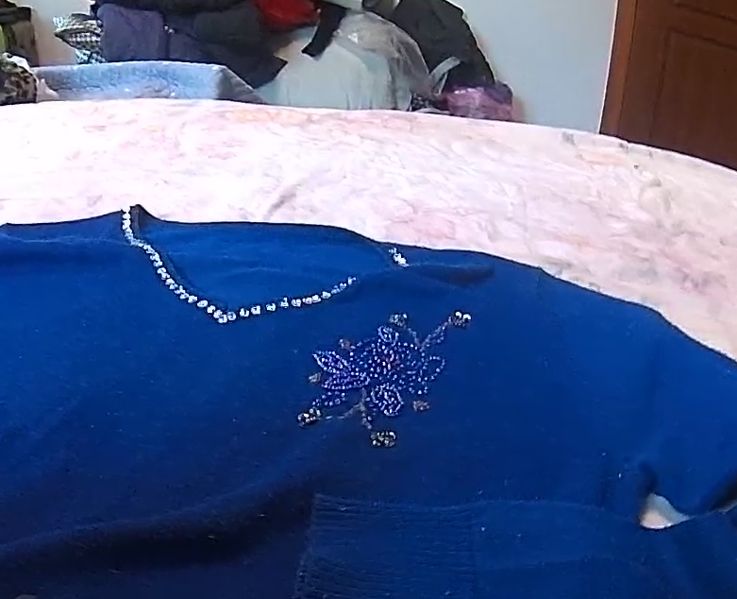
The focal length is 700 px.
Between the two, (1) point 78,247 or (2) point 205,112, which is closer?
(1) point 78,247

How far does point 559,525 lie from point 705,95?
7.930 ft

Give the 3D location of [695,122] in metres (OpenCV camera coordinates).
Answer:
(1.153, -0.664, 2.257)

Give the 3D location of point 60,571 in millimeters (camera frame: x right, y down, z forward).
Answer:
(-101, 87, 203)

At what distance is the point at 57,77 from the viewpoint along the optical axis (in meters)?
1.099

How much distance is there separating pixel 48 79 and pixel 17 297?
904mm

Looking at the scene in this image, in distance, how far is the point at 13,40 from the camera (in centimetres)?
246.4

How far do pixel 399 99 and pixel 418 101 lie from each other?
0.084m

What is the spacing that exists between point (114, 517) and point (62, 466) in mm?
40

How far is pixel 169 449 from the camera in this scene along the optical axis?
0.870 ft

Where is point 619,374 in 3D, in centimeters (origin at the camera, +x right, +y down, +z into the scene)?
(12.2, 3.2, 32.7)

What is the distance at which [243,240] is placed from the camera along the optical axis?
1.473 ft

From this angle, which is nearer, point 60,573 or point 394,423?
point 60,573

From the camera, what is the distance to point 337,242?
1.475 feet

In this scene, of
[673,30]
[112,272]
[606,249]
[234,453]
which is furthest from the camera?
[673,30]

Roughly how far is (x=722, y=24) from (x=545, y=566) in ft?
8.058

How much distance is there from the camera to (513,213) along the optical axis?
0.553 metres

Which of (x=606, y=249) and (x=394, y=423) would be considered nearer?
(x=394, y=423)

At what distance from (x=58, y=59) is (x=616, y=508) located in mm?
2967

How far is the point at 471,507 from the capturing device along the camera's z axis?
0.246 meters

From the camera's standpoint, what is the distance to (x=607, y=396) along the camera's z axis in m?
0.311

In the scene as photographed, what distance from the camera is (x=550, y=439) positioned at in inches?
11.20

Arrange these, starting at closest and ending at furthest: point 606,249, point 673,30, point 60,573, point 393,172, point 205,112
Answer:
point 60,573
point 606,249
point 393,172
point 205,112
point 673,30
